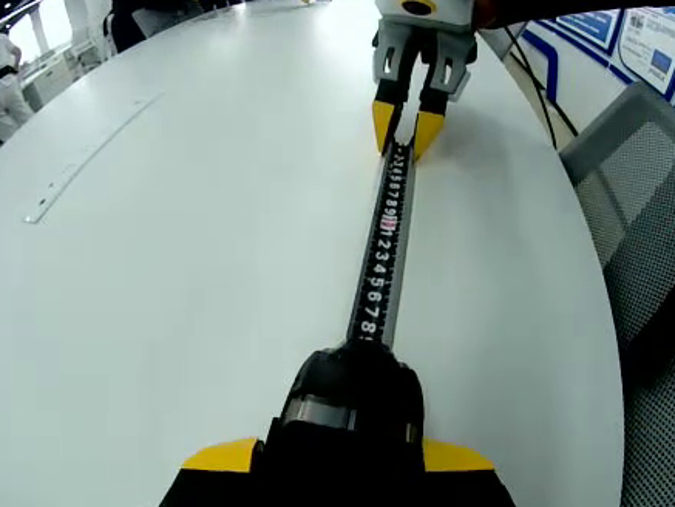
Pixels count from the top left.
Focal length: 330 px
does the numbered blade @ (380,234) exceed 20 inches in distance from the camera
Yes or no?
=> no
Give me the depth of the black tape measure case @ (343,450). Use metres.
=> 0.071 metres
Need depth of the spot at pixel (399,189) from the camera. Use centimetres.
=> 25.5 centimetres
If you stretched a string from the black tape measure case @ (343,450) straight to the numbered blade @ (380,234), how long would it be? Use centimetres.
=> 17.0 centimetres
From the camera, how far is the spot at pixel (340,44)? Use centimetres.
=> 57.4 centimetres
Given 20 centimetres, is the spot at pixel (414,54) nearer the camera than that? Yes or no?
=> no
